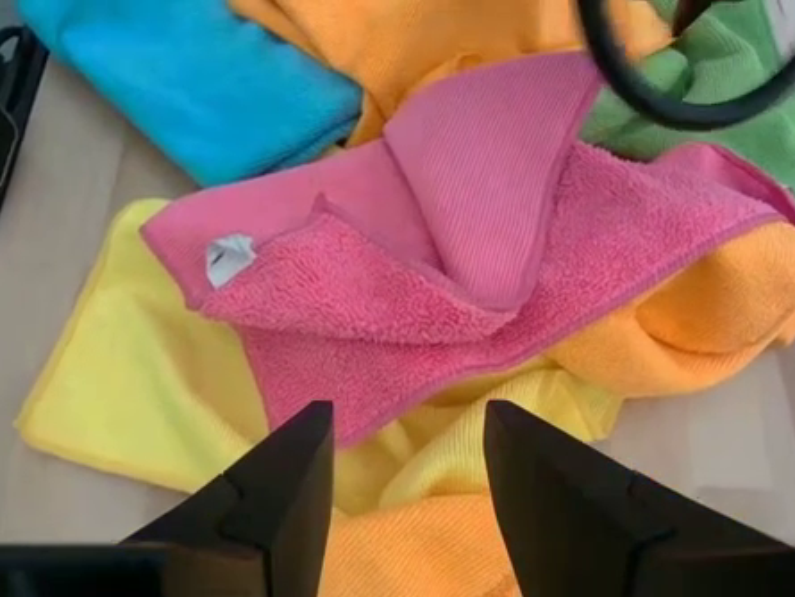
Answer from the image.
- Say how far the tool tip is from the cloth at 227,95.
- ~272 mm
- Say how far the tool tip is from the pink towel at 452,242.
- ~162 mm
